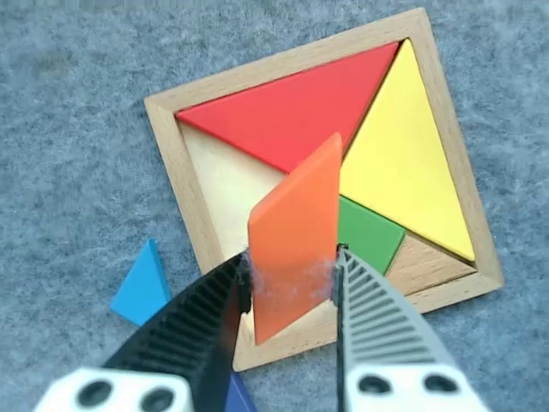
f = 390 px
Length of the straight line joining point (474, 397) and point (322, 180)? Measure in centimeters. 6.1
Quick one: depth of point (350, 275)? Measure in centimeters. 11.1
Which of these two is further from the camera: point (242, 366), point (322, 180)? point (242, 366)
